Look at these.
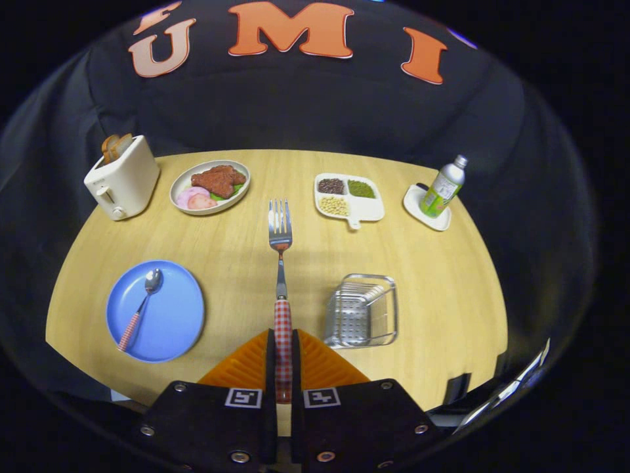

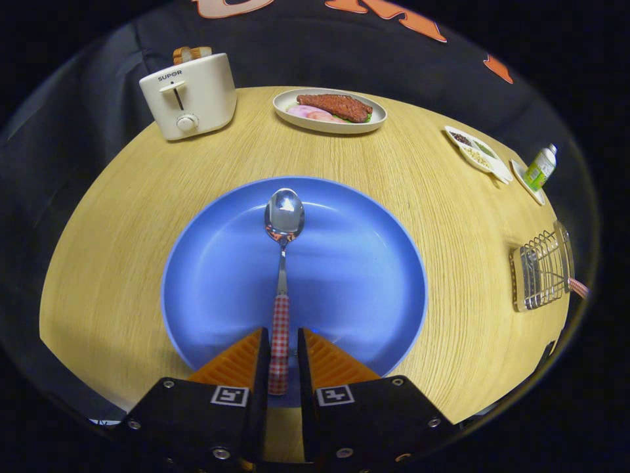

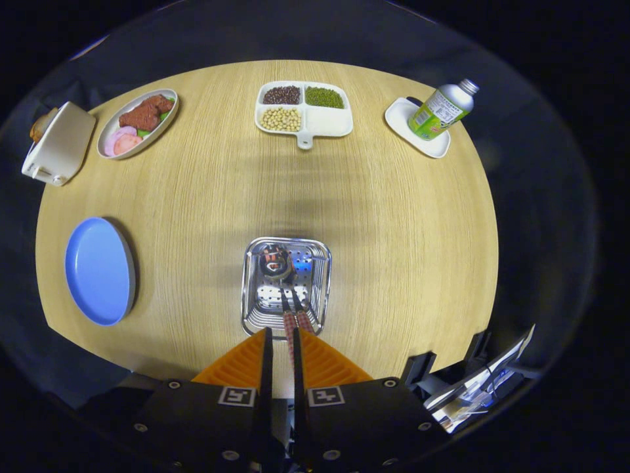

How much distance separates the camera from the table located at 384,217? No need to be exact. 12 in.
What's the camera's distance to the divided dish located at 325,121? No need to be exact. 11 in.
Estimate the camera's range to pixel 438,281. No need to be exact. 12 in.
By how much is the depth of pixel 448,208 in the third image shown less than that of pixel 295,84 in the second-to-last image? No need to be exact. 8 in.
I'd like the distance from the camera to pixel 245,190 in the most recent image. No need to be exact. 11 in.
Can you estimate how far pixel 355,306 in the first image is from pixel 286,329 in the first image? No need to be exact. 8 in.
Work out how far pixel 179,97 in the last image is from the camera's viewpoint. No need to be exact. 11 in.
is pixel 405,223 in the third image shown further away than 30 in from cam Nope.
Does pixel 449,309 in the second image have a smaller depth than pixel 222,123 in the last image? Yep.
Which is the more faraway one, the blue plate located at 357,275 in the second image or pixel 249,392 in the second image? The blue plate located at 357,275 in the second image.
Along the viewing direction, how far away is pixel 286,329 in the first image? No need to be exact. 5 in.
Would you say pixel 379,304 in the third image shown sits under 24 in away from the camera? Yep.
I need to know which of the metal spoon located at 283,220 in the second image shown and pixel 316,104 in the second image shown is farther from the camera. Pixel 316,104 in the second image shown.
